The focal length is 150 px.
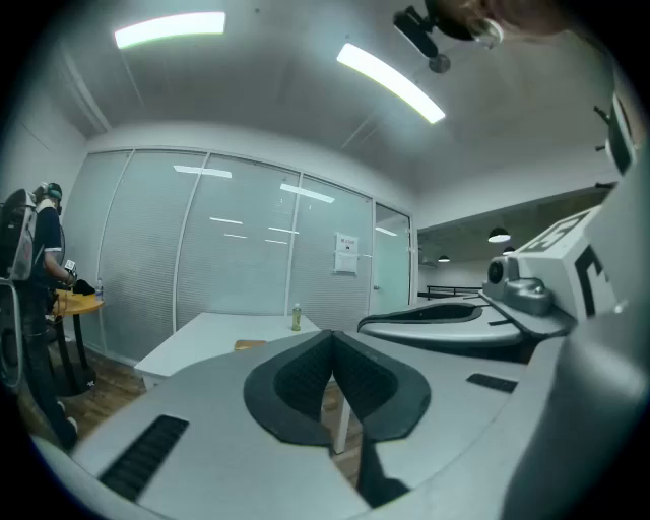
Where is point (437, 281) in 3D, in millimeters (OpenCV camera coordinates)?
(4422, 927, 5382)

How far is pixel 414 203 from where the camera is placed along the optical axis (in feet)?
8.466

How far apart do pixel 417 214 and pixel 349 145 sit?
169.9 cm

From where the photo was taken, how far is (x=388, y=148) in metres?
2.378

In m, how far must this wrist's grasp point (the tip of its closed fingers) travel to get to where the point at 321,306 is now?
1.618

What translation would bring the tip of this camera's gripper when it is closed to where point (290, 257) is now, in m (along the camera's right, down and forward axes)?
(-0.384, -0.068, 1.449)

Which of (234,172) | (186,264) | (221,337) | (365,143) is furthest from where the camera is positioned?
(365,143)

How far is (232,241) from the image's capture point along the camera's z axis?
132.7 centimetres

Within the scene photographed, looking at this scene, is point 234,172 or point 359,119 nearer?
point 234,172

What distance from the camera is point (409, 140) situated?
82.94 inches

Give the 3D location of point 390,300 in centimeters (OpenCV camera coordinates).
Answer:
(92.9, 60.9, 212.5)

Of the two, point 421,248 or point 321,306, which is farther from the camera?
point 421,248

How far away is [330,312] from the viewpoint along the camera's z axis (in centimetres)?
169.6

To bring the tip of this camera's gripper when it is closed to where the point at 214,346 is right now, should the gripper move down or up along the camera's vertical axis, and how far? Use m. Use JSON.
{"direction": "down", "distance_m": 0.426}

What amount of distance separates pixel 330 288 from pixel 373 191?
1560mm

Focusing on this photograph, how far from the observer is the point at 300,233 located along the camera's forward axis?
1630 millimetres

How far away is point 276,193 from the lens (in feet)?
5.100

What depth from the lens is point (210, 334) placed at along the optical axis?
78.1 centimetres

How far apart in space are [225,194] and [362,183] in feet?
5.769

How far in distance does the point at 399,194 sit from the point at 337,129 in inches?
58.54

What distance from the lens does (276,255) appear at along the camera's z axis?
4.940 feet

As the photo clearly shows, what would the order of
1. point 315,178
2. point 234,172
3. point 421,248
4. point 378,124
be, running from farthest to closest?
point 421,248 → point 378,124 → point 315,178 → point 234,172

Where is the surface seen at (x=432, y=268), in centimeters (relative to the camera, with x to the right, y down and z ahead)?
(431.4, 40.3, 560.5)

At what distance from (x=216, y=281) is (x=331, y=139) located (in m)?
2.360

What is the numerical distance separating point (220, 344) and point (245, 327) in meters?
0.325

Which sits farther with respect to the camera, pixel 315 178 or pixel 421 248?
pixel 421 248

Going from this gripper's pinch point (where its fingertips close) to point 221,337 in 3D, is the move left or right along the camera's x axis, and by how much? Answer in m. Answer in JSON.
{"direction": "left", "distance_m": 0.662}
